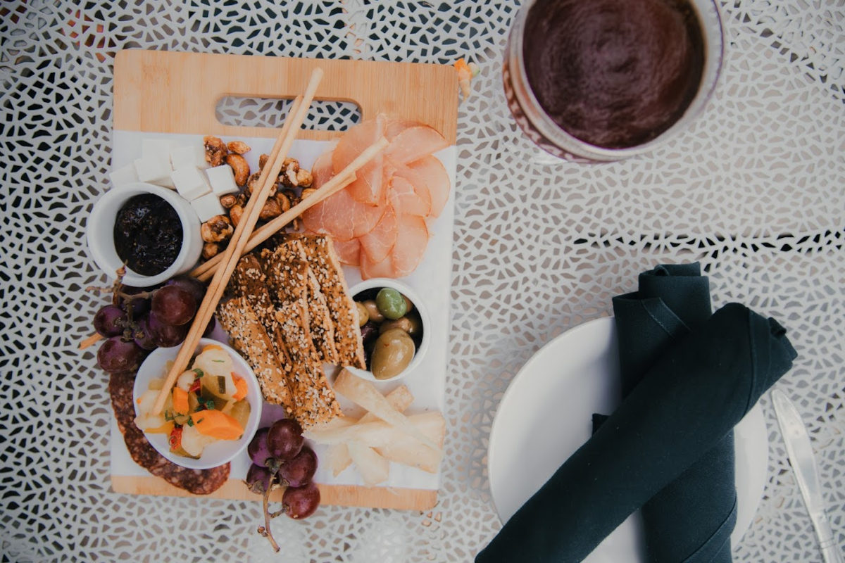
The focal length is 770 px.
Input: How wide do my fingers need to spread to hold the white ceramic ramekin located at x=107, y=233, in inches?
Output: about 2.9 in
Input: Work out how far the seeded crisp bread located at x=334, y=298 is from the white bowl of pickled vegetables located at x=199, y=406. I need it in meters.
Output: about 0.112 m
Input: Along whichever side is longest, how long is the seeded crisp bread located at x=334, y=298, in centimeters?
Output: about 9.1 cm
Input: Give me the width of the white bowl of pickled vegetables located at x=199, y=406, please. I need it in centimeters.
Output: about 8.2 cm
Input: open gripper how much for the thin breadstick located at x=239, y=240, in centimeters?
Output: about 0.9 cm
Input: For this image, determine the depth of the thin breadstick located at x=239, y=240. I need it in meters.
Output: about 0.508 m
